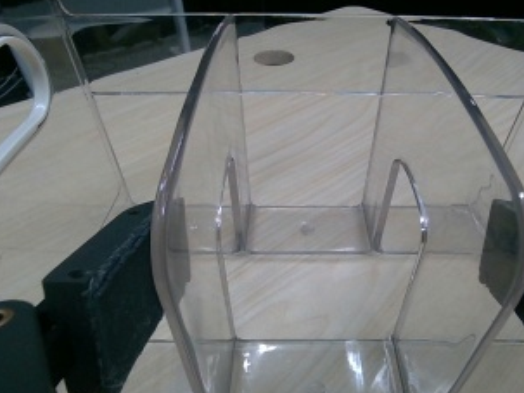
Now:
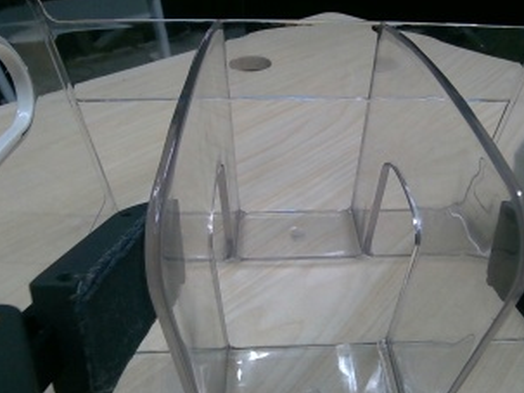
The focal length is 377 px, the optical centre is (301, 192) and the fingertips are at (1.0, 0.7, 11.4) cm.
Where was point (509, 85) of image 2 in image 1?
out of view
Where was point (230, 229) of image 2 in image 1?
[240, 222]
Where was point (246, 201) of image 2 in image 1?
[257, 195]
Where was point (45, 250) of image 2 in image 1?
[66, 238]
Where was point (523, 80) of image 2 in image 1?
out of view
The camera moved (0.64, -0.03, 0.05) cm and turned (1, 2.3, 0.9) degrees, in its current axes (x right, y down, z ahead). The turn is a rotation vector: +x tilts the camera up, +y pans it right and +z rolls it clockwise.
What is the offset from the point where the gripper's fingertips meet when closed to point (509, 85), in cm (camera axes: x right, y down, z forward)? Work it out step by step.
Match in image 1: out of view, so can't triangulate
Depth by eye: about 20.4 cm
Right of the camera = (x - centre x) * depth / focal length = (509 - 301) * 20.4 / 377 = 11.3 cm
Down from the camera = (y - centre y) * depth / focal length = (85 - 192) * 20.4 / 377 = -5.8 cm
From the fingertips = (right, down, depth) - fingertips = (11.3, -5.8, 20.4) - (1.0, 0.7, 11.4) = (10.3, -6.5, 9.0) cm
Between the fingers? no
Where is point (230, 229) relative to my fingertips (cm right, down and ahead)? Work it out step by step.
Match in image 1: (240, 222)
Lens distortion: small
With the camera's turn undone = (240, 222) rotated by (-1, -2.3, -0.9) degrees = (225, 230)
Parallax in x = 225 - 230 = -5 px, too small to triangulate
Depth by eye: about 23.1 cm
Right of the camera = (x - centre x) * depth / focal length = (230 - 301) * 23.1 / 377 = -4.4 cm
Down from the camera = (y - centre y) * depth / focal length = (229 - 192) * 23.1 / 377 = 2.3 cm
From the fingertips = (right, down, depth) - fingertips = (-4.4, 2.3, 23.1) - (1.0, 0.7, 11.4) = (-5.4, 1.6, 11.7) cm
Between the fingers? no
